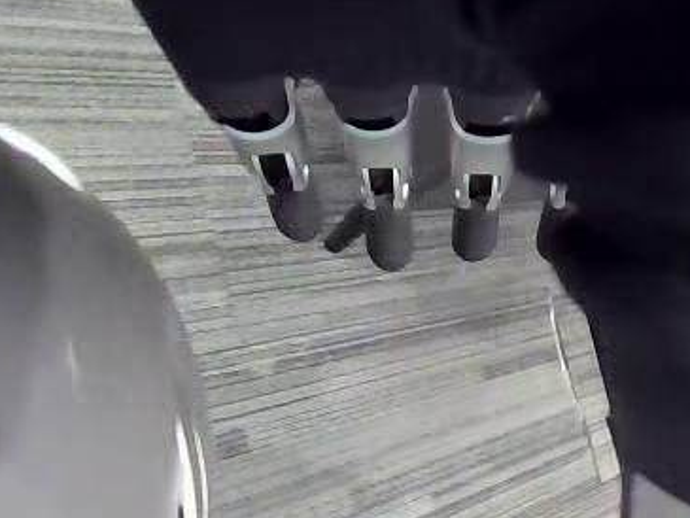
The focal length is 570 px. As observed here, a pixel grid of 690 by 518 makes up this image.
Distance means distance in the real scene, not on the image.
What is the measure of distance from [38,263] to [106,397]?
0.025 metres

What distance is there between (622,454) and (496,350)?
2.237 ft

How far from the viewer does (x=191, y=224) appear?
2.002 ft

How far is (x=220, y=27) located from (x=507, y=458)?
2.324 feet

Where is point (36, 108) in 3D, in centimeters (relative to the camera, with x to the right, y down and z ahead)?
(-26.4, -12.8, 58.4)

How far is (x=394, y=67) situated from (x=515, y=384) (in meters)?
0.703

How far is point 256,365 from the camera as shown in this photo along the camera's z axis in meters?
0.598

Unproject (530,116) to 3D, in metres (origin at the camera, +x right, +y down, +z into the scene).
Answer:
(0.024, -0.018, 0.073)

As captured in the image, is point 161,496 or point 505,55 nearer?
point 505,55

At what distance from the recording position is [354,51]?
87 millimetres

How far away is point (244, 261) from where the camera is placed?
61.9 cm

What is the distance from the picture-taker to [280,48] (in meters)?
0.090

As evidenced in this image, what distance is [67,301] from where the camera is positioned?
0.106m

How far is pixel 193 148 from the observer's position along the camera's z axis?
2.067 ft

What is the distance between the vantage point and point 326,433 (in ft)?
1.994

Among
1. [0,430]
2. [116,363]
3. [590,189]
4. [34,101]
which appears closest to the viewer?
[590,189]

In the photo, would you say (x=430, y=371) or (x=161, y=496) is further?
(x=430, y=371)

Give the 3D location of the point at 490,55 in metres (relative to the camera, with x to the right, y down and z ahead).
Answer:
(0.020, -0.027, 0.079)

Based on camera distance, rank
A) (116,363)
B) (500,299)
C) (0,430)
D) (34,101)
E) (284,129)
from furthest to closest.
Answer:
(500,299)
(34,101)
(284,129)
(116,363)
(0,430)

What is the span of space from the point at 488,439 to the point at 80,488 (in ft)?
2.159

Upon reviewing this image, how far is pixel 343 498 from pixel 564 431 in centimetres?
34.0

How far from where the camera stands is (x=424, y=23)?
0.079 meters
